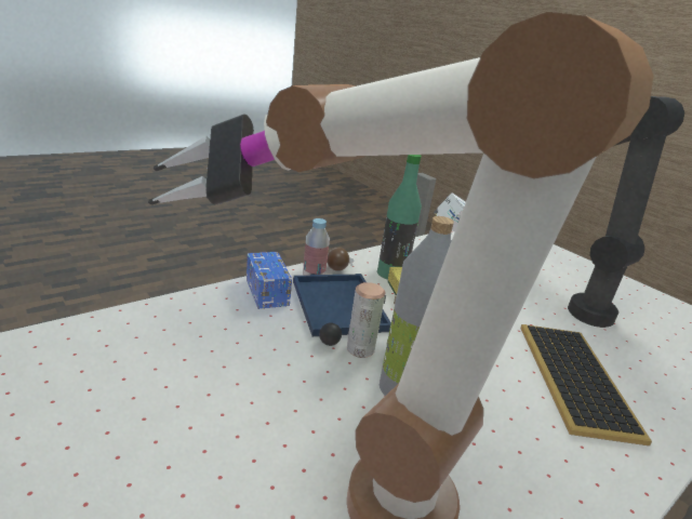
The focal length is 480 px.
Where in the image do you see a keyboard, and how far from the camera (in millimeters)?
(582, 387), 852 millimeters

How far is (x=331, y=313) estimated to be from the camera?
992 mm

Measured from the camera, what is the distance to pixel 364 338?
852mm

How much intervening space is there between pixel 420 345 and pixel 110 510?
0.417m

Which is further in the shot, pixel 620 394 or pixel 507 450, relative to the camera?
pixel 620 394

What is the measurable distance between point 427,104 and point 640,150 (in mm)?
738

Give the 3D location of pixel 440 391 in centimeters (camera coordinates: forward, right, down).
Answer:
(46.9, 9.3, 13.0)

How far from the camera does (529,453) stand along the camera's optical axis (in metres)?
0.720

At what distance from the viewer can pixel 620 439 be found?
76.1 centimetres

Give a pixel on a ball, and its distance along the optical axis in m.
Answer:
(337,258), 1.134 m

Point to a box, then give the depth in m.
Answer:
(268,280), 0.954 m

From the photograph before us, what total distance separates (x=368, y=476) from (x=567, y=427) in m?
0.371

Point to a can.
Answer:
(366, 319)

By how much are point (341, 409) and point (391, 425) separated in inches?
10.67

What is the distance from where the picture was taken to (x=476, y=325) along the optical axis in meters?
0.426

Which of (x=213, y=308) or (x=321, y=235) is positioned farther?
(x=321, y=235)

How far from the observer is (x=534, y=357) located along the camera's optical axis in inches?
36.92

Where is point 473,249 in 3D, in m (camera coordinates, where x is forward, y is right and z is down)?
(0.402, 0.107, -0.009)

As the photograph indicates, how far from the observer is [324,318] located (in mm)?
971

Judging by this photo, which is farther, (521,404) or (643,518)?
(521,404)

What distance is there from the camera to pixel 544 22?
1.006ft
